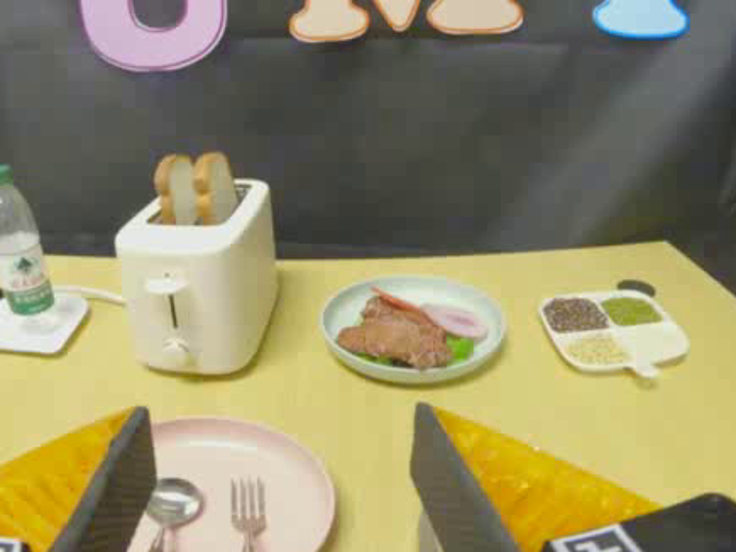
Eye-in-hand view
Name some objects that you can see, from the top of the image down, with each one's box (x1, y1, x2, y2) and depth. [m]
- bread slice: [193, 151, 239, 225], 0.579 m
- bread slice: [154, 152, 198, 225], 0.571 m
- white toaster: [115, 179, 277, 374], 0.496 m
- white divided sauce dish: [321, 274, 506, 386], 0.634 m
- bowl of food: [321, 276, 506, 386], 0.538 m
- white divided sauce dish: [538, 290, 690, 381], 0.493 m

